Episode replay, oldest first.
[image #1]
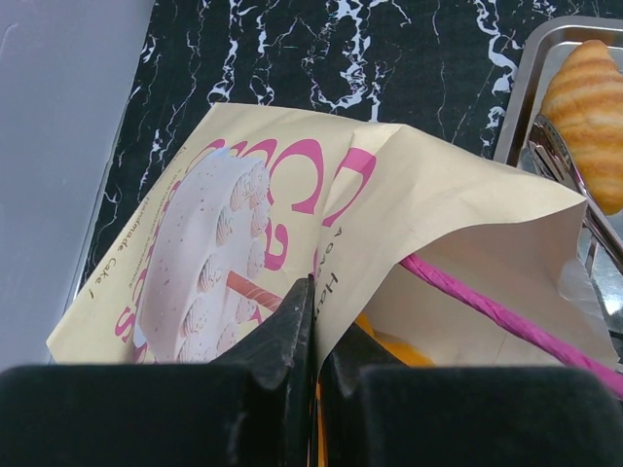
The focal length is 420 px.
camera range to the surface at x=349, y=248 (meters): 0.115
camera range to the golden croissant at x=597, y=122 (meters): 0.284
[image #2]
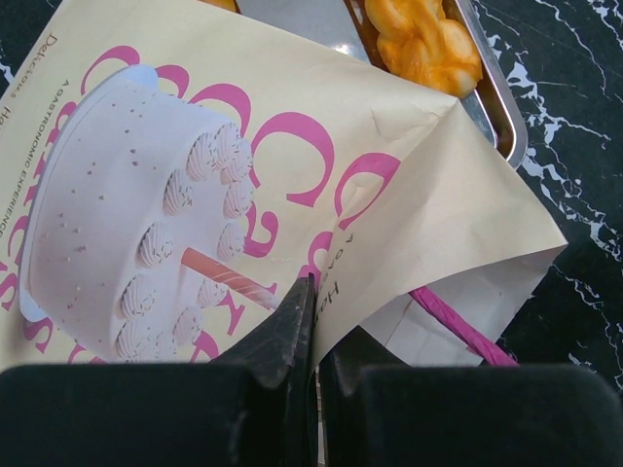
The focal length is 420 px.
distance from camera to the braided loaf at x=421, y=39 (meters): 0.306
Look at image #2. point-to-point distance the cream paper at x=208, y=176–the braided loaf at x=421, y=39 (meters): 0.228
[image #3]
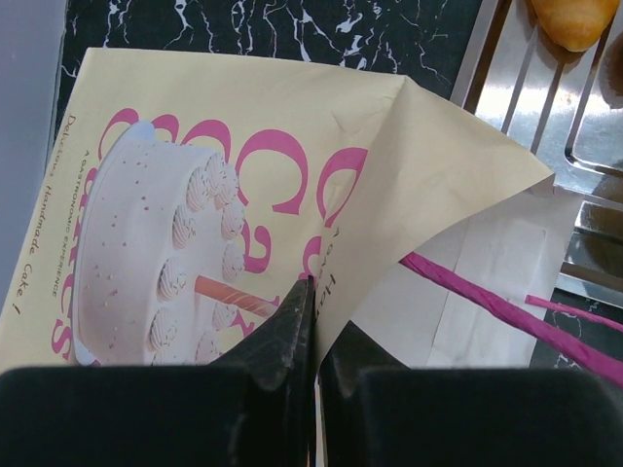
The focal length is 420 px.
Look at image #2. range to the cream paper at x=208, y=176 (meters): 0.153
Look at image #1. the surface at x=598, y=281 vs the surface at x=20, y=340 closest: surface at x=598, y=281
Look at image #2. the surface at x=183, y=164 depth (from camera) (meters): 0.151
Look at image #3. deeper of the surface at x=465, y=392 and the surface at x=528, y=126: surface at x=528, y=126
